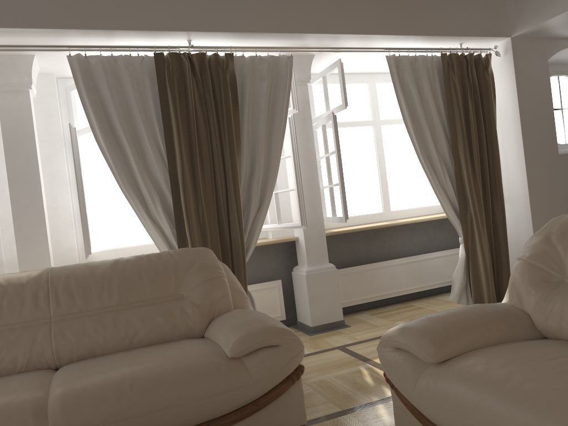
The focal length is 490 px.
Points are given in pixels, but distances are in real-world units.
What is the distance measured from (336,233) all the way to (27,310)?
2637 mm

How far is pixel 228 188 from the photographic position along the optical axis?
3.45 meters

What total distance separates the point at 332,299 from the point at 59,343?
2338 millimetres

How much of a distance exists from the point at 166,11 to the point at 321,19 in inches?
44.5

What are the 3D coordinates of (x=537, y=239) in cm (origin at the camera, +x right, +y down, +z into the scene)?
(104, 11, 202)

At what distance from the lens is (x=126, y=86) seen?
3.29 meters

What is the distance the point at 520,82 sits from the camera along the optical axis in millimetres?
4313

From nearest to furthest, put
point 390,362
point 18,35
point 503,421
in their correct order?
point 503,421, point 390,362, point 18,35

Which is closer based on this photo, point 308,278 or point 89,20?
point 89,20

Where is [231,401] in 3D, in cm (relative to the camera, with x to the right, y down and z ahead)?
(-22, 78, 205)

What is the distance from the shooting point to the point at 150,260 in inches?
105

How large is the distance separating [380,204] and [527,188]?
1.34m

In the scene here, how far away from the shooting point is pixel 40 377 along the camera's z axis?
2086 millimetres

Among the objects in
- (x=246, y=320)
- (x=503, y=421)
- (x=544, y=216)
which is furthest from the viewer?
(x=544, y=216)

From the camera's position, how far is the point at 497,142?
4291 mm

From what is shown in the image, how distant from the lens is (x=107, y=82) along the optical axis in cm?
322

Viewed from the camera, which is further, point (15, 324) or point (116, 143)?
point (116, 143)

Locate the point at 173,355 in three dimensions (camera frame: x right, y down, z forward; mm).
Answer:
(-482, 623, 2153)

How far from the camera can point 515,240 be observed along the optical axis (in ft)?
14.8

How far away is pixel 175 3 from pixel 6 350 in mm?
2310

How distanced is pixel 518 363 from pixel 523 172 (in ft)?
10.5

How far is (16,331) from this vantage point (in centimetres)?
229

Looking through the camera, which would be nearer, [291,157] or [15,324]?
[15,324]
